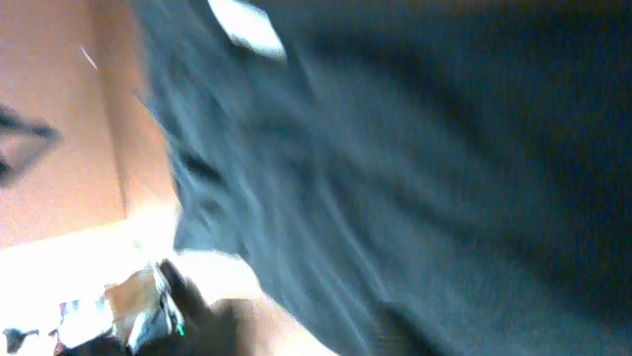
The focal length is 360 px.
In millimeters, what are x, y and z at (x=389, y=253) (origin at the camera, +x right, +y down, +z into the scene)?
(33, 34, 162)

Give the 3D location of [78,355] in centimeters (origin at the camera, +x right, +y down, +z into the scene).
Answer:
(-26.1, 19.5, 38.7)

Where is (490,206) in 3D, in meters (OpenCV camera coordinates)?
(0.062, 0.010, 0.130)

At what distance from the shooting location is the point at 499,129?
126 millimetres

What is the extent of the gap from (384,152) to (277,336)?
0.219 meters

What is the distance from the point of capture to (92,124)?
818 mm

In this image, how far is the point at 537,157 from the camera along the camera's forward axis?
4.72 inches

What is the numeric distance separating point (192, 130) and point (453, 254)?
0.246 metres

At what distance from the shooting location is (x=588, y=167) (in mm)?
110

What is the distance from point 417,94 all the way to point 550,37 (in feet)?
0.148

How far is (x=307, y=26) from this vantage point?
0.188 metres

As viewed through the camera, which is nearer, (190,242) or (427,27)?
(427,27)

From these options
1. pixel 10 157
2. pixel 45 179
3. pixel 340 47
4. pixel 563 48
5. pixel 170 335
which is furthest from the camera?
pixel 45 179

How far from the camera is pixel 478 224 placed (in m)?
0.133

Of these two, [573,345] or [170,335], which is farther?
[170,335]

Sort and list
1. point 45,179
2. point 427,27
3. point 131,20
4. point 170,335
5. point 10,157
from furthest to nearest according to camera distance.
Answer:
point 45,179 > point 131,20 > point 170,335 > point 10,157 > point 427,27

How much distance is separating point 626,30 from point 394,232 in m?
0.100

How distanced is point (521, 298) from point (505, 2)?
100mm

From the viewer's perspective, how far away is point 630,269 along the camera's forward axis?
106 millimetres

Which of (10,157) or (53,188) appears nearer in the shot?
(10,157)

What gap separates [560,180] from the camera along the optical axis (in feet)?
0.380

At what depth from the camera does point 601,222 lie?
0.360 ft

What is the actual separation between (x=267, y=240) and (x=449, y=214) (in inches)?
5.35
